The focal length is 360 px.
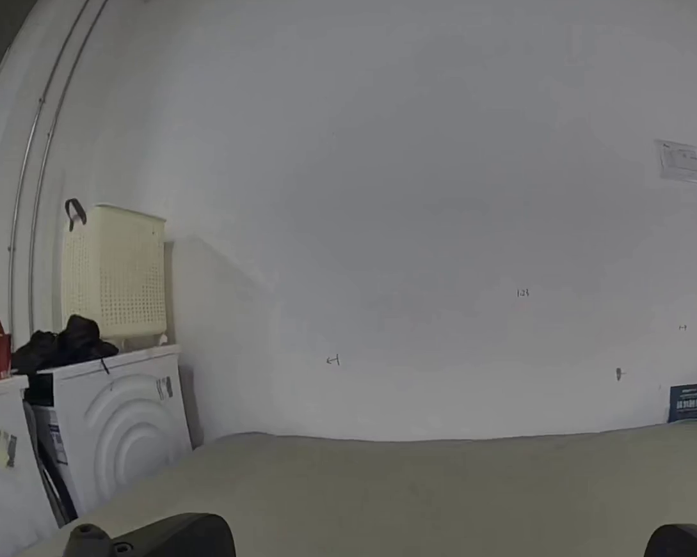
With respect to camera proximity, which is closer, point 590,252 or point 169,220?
point 590,252

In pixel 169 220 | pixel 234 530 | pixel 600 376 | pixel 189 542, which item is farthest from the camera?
pixel 169 220

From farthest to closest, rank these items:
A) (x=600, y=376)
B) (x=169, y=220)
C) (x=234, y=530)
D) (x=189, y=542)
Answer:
(x=169, y=220)
(x=600, y=376)
(x=234, y=530)
(x=189, y=542)

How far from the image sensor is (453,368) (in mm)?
1093

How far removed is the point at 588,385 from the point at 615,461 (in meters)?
0.353

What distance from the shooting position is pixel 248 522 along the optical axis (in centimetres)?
62.2

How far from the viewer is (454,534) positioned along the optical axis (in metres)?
0.503

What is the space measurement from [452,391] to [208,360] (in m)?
0.936

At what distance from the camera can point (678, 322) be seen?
2.865 ft

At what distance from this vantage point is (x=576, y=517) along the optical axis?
1.522 ft

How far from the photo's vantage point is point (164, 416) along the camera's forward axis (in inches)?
44.76

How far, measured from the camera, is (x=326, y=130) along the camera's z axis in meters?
1.301

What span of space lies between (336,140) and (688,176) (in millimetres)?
1304

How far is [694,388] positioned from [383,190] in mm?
1323

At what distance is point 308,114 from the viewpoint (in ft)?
4.364

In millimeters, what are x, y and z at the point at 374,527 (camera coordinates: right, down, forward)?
(27, 461, 569)

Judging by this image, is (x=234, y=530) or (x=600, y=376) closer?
(x=234, y=530)

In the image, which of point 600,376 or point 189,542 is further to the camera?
point 600,376

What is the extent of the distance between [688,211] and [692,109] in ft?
1.580

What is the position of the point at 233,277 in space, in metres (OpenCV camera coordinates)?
(-0.435, -0.014, 1.360)

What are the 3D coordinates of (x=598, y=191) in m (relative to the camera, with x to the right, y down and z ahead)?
(0.804, -0.336, 1.008)

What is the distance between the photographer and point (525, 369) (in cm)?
102.3

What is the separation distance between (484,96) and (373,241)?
654mm
